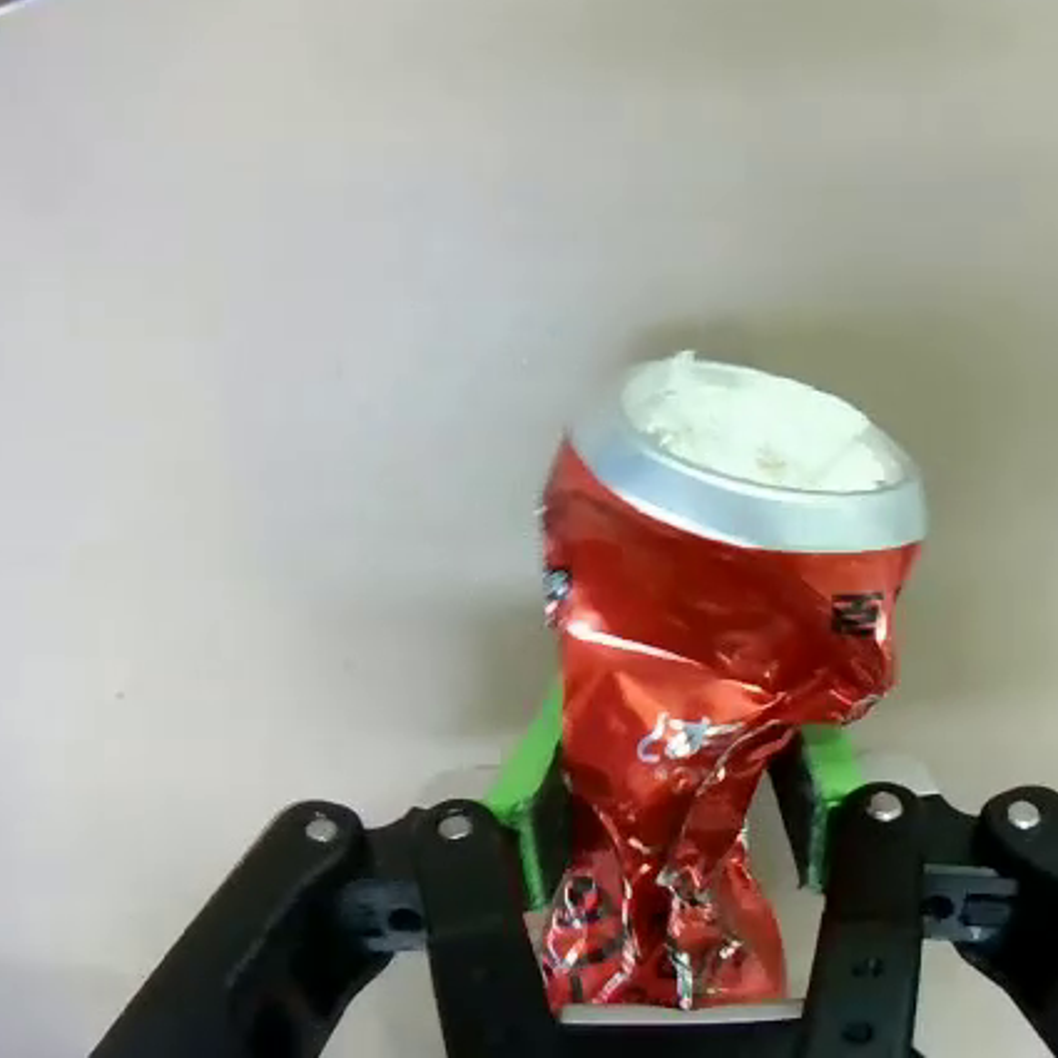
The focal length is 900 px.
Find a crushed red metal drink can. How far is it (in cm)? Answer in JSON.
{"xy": [720, 598], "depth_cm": 10.9}
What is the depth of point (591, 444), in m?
0.12
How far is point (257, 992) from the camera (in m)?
0.08
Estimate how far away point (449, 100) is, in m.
0.14
